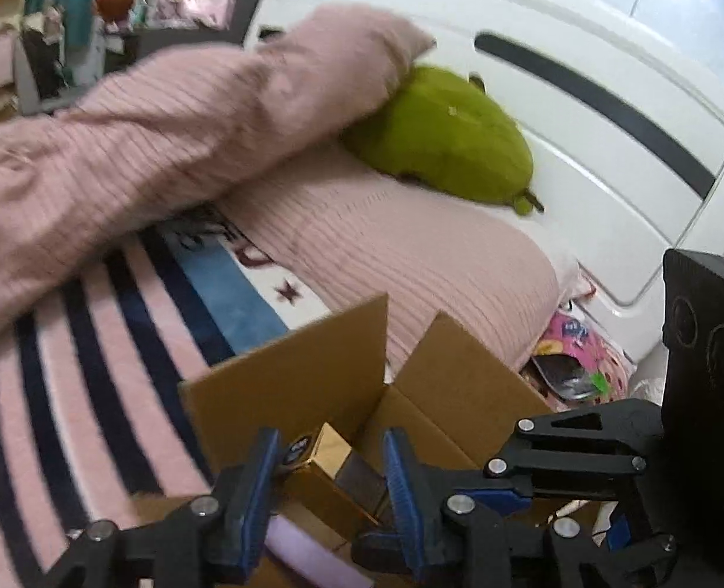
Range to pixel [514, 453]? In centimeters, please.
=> 11.2 centimetres
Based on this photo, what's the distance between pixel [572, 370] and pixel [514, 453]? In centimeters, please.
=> 38.2 centimetres
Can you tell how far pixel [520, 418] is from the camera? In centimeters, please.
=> 18.7 centimetres
